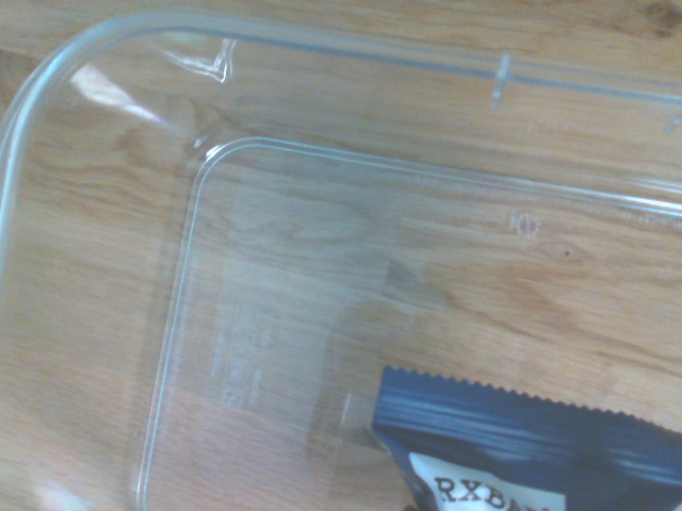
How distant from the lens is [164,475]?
0.772 feet

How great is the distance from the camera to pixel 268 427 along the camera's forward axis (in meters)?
0.23

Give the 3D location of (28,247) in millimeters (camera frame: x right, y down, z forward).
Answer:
(-116, -1, 241)

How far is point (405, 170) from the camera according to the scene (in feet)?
0.72

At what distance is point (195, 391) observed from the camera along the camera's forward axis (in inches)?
9.16

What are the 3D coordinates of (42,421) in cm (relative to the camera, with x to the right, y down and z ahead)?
(-11.1, 6.4, 24.1)

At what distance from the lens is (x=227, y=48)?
227 millimetres

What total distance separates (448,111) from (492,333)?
0.08m

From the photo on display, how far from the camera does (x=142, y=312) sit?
235mm

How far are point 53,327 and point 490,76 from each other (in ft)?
0.59

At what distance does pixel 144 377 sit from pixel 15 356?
51 mm

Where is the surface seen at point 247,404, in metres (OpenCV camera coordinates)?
(-0.034, 0.055, 0.230)

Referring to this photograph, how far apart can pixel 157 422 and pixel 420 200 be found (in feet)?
0.41

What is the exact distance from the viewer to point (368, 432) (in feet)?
0.73

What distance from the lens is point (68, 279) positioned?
9.40 inches

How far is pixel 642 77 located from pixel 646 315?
76mm

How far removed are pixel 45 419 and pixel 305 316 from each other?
0.11 meters

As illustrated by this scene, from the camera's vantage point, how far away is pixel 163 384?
0.23m

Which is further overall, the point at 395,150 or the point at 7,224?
the point at 7,224

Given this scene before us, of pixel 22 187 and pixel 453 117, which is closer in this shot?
pixel 453 117
